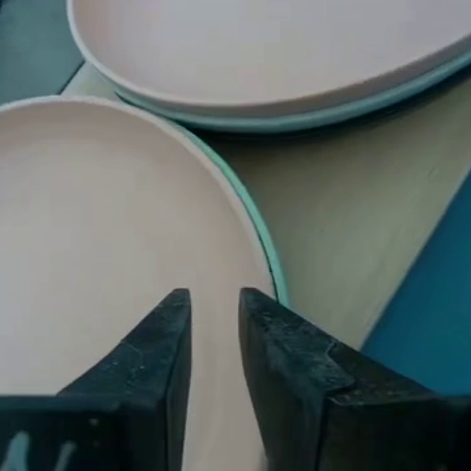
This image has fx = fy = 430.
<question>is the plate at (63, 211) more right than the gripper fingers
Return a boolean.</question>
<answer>False</answer>
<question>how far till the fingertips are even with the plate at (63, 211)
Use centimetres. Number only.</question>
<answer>7.1</answer>
